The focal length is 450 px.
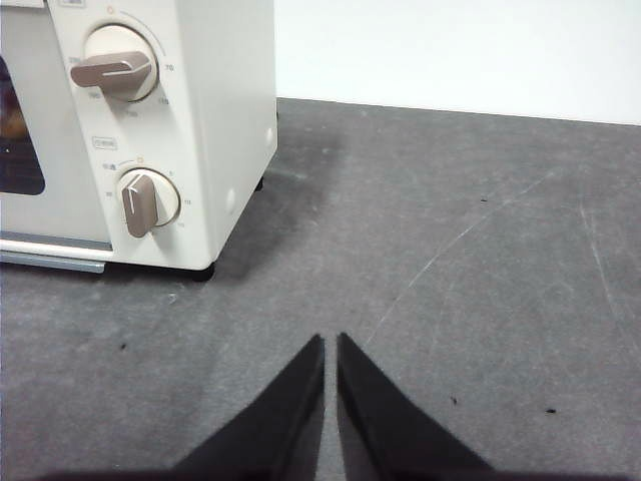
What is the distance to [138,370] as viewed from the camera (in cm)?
25.5

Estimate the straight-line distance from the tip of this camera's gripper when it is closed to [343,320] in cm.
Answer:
17.3

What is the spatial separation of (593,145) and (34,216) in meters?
0.599

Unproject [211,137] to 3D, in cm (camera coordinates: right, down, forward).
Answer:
(-6.8, -5.9, 26.2)

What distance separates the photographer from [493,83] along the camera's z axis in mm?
632

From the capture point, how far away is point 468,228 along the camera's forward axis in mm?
394

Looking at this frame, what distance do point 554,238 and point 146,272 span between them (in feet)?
1.081

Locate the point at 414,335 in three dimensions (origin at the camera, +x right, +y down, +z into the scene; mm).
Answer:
(54, 61, 285)

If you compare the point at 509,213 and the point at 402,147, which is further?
the point at 402,147

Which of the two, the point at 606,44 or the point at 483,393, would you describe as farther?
the point at 606,44

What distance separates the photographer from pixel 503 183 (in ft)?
1.547

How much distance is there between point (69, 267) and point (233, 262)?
0.108m

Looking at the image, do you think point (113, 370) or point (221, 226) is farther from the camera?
point (221, 226)

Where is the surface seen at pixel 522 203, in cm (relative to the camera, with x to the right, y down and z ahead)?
(18.7, -3.4, 43.7)

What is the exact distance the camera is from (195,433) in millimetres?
225

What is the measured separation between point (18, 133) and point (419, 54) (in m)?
0.518

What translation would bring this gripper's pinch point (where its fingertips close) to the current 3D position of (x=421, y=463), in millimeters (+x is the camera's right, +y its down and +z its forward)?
(13, 3, -57)

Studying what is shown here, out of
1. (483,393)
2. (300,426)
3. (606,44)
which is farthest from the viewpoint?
(606,44)

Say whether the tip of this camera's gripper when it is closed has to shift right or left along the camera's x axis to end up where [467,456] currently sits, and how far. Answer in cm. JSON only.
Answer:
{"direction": "right", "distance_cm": 2.0}

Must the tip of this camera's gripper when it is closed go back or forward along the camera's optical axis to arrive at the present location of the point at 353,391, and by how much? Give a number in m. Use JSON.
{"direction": "back", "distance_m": 0.035}

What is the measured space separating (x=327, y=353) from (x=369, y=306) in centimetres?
5.1

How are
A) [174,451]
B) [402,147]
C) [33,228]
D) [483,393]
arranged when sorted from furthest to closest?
[402,147]
[33,228]
[483,393]
[174,451]

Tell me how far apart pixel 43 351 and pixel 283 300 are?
0.473 feet

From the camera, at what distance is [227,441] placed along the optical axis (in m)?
0.073

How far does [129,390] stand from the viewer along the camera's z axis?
0.801ft

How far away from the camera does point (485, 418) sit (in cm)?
23.8

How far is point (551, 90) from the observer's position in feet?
2.051
